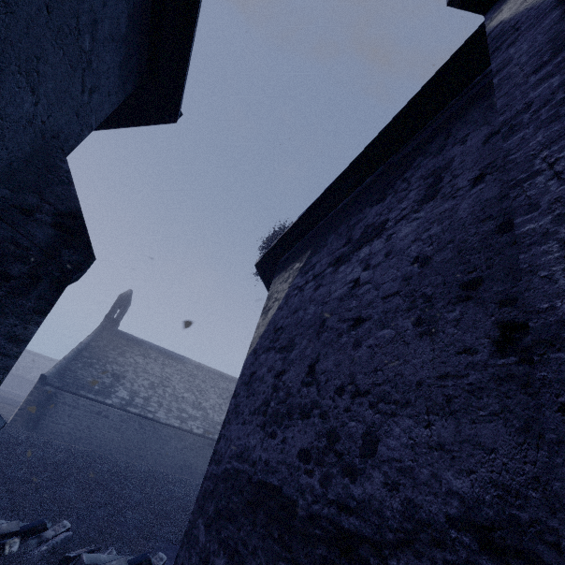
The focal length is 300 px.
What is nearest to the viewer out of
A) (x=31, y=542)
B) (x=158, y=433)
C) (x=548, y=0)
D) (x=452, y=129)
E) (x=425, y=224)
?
(x=548, y=0)

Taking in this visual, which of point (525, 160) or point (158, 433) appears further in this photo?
point (158, 433)

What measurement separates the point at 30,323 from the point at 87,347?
1013 inches

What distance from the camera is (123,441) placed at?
20.6 m

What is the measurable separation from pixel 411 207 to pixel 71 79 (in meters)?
4.19

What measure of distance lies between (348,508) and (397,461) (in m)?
0.65

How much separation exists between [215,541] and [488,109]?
645cm

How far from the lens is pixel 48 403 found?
19350 millimetres

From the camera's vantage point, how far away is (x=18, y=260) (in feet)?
10.1

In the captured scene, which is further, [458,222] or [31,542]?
[31,542]

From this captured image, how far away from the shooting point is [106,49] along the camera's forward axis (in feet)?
12.0

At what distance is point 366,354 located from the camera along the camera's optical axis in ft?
10.6

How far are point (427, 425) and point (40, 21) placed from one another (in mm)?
4667

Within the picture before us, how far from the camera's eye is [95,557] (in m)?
4.93

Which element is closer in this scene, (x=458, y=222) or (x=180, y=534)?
(x=458, y=222)

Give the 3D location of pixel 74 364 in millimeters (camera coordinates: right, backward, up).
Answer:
(-15644, -22212, -6173)

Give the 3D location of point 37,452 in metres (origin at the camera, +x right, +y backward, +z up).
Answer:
(-10.51, -12.61, -7.31)

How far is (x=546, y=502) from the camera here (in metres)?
1.54

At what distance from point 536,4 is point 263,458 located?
17.5ft

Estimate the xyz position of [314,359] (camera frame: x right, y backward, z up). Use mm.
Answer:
(444, -4091, -1062)

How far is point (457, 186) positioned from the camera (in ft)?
10.5

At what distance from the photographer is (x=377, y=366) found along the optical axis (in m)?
3.02

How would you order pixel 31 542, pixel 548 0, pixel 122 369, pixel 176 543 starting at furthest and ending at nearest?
pixel 122 369 → pixel 176 543 → pixel 31 542 → pixel 548 0
